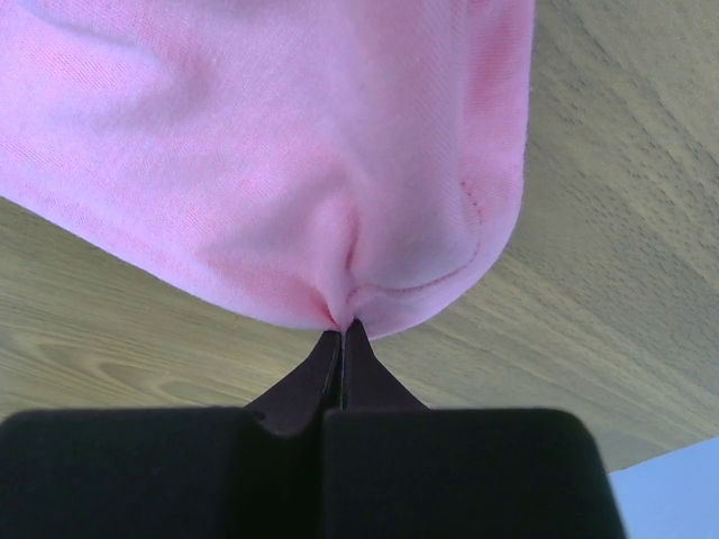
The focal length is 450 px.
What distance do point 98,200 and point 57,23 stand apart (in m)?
0.04

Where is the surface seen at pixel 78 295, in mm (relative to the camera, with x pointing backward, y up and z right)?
(-134, -7, -86)

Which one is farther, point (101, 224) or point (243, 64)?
point (101, 224)

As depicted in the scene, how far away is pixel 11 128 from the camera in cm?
9.2

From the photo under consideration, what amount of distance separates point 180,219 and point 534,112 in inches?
3.42

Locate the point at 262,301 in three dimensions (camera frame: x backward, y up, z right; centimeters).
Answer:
(-12.8, -0.8, -2.9)

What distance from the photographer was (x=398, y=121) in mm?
93

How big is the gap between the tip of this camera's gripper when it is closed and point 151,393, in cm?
8.8

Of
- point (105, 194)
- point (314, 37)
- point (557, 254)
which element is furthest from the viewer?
point (557, 254)

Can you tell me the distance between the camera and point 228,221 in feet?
0.36

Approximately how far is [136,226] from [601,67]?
0.369ft

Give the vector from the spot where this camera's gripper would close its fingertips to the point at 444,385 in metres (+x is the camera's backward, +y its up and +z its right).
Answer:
(-0.030, -0.026, 0.039)

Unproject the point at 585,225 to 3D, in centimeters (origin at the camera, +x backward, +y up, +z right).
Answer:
(-12.1, 1.3, 6.2)

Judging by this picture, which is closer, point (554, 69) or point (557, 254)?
point (554, 69)

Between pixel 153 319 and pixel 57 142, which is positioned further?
pixel 153 319

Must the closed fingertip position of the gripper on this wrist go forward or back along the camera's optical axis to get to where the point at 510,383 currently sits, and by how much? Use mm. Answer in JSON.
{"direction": "forward", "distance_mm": 32}

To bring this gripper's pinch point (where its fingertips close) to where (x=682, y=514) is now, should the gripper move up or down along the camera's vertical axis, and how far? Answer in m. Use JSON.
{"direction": "down", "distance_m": 0.107}

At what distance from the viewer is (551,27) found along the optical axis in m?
0.09

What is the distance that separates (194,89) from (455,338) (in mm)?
113

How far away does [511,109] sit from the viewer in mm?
96

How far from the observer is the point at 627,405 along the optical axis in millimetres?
199

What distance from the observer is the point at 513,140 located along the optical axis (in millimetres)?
101

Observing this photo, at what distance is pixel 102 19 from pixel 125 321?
9.4cm

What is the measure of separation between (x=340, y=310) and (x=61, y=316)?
9.0 centimetres

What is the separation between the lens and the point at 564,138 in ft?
0.34

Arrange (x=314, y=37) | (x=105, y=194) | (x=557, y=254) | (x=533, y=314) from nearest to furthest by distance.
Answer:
1. (x=314, y=37)
2. (x=105, y=194)
3. (x=557, y=254)
4. (x=533, y=314)

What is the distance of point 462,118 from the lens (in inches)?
3.80
